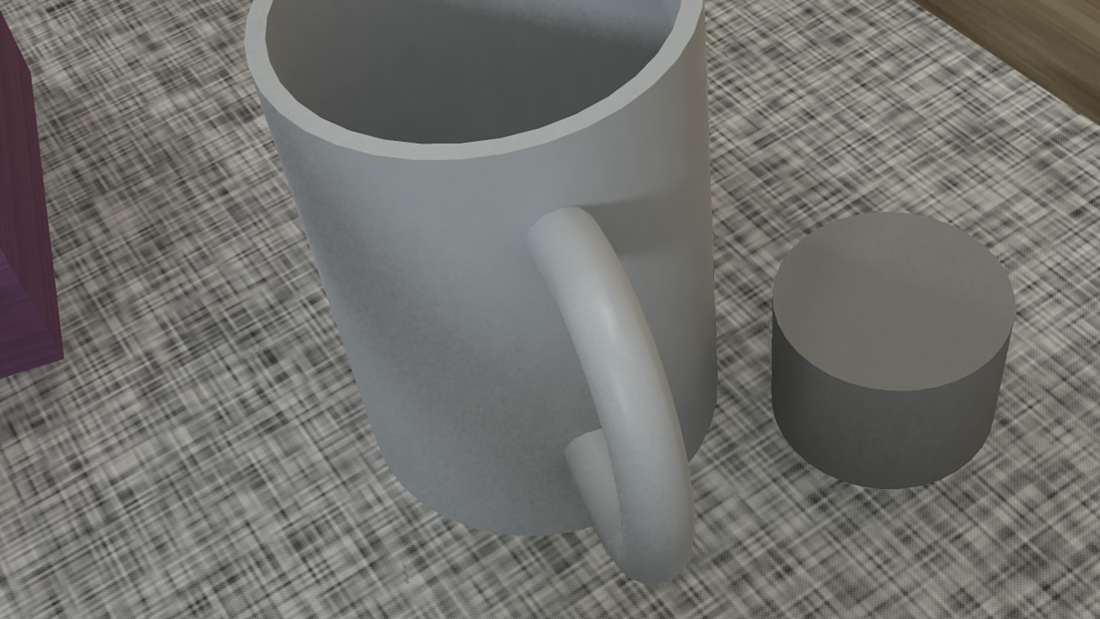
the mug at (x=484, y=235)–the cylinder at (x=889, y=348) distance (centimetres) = 8
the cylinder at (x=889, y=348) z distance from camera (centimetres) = 23
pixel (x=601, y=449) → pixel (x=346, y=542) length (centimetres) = 5
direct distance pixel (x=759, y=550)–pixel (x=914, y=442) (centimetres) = 3
